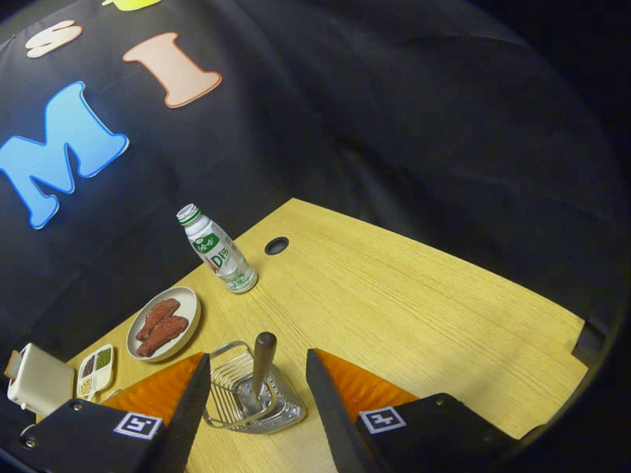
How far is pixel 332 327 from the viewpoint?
1.044 feet

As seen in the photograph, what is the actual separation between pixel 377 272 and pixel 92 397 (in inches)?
24.40

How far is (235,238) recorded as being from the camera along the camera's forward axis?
0.66 m

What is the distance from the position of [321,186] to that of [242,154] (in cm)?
26.4

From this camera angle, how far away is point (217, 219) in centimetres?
61.7

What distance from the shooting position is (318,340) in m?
0.31

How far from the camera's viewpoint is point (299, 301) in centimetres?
38.4

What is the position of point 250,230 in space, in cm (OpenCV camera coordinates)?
(-17.2, -1.8, 67.7)

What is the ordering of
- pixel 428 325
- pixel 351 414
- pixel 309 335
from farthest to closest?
pixel 309 335, pixel 428 325, pixel 351 414

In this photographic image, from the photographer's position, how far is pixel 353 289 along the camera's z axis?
36.6cm

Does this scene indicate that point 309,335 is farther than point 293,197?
No

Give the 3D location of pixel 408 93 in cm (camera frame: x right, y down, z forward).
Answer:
(21.7, -34.6, 44.3)

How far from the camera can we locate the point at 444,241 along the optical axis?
2.202 ft

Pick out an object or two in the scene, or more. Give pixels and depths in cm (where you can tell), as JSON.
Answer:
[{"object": "wooden table", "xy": [424, 315], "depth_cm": 27.7}, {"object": "small wire basket", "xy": [250, 397]}, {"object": "small divided dish", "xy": [96, 370], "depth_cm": 34.2}, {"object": "white drink bottle", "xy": [217, 249], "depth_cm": 39.8}]

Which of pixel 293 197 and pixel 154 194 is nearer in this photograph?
pixel 154 194

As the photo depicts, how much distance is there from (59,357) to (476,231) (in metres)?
1.26

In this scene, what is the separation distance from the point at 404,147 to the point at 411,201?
0.18 meters

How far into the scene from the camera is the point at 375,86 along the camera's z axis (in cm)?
48.2
